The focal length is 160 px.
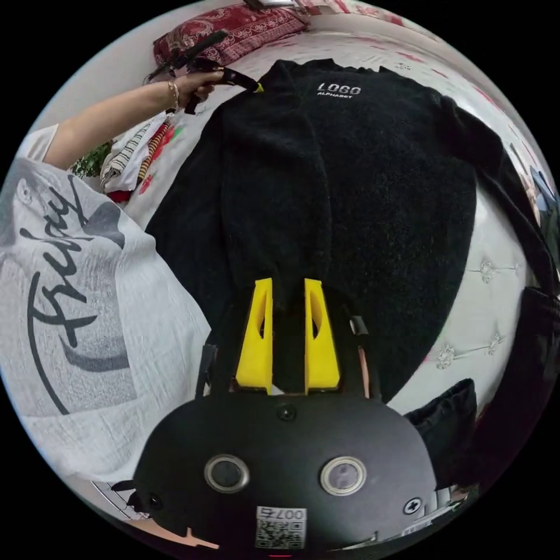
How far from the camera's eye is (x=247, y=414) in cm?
4.4

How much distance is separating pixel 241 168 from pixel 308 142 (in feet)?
0.391

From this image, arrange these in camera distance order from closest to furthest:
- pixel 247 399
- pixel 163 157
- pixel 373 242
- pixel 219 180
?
pixel 247 399 → pixel 373 242 → pixel 219 180 → pixel 163 157

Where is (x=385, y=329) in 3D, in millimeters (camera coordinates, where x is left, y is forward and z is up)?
(-140, 183, -57)

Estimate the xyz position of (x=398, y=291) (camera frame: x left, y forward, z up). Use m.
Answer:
(-0.154, 0.176, -0.007)

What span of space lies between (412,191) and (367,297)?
0.169 m

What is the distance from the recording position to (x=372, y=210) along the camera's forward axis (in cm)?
18.5

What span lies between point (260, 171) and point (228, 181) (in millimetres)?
64

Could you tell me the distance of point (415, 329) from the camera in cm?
16.7

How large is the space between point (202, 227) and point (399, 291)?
1.091 feet

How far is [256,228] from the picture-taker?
0.229 metres

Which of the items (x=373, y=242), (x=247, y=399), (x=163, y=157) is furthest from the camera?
(x=163, y=157)

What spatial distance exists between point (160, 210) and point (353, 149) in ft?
1.454

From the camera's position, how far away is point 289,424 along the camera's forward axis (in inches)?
1.62

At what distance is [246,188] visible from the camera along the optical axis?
23.3cm

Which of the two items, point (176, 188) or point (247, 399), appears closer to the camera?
point (247, 399)

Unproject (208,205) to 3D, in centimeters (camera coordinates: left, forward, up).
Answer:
(13.1, 27.4, 15.2)

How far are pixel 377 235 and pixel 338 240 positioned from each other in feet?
0.173

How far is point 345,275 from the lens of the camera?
20.1 centimetres

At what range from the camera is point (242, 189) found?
0.235m

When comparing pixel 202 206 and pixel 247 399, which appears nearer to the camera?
pixel 247 399

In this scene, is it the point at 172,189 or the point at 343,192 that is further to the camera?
the point at 172,189

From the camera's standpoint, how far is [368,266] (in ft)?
0.623
